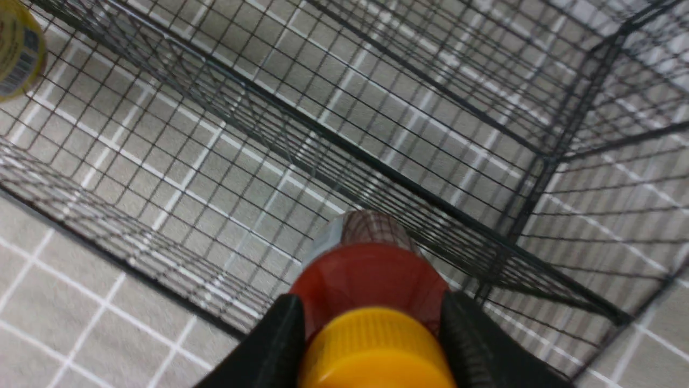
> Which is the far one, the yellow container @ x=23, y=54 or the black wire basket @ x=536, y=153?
The black wire basket.
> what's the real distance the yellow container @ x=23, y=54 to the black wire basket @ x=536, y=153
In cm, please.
28.3 cm.
